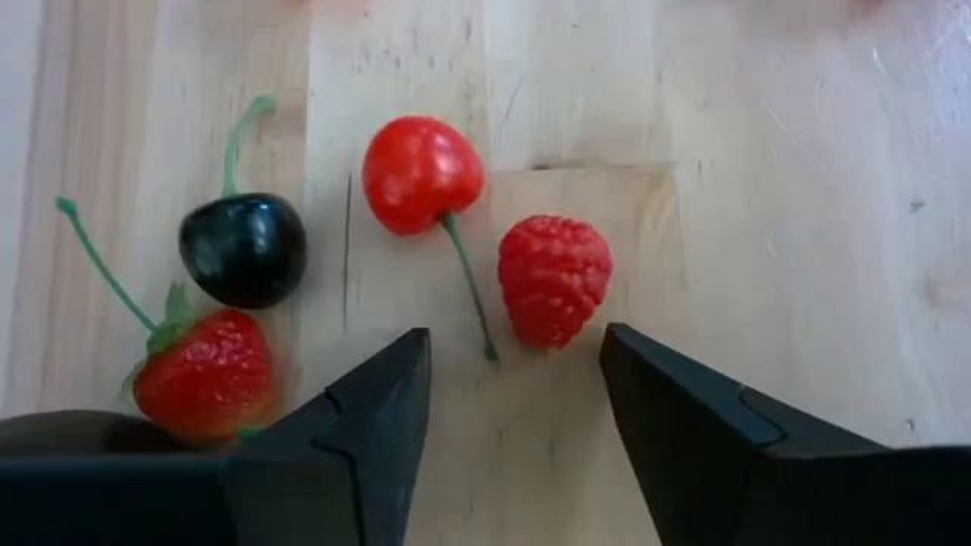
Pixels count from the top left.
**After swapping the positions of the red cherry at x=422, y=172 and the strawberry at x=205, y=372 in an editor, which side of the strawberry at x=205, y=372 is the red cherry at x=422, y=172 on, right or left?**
Left

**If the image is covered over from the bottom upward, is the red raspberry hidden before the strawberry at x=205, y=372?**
No

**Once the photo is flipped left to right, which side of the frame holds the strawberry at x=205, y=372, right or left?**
Right

